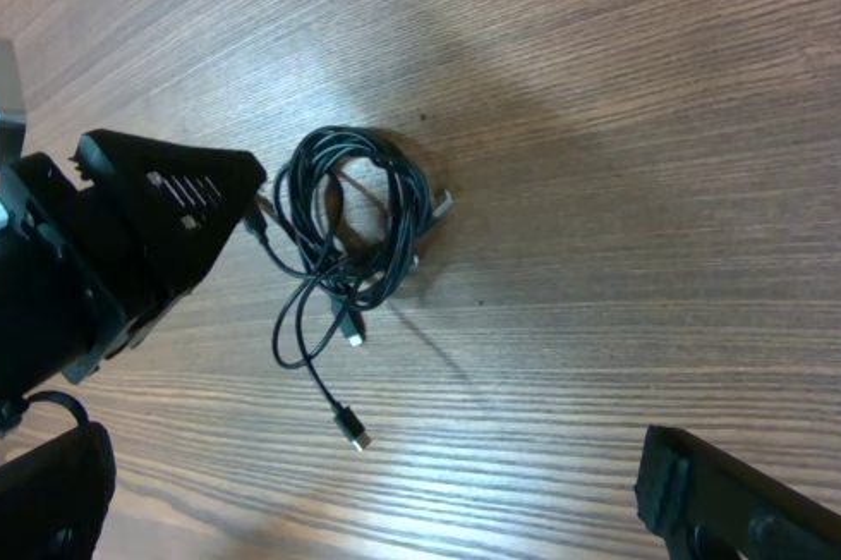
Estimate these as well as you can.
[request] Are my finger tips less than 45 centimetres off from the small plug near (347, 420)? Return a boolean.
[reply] true
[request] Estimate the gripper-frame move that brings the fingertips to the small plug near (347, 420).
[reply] 2.7 centimetres left, 18.3 centimetres down, 21.5 centimetres forward
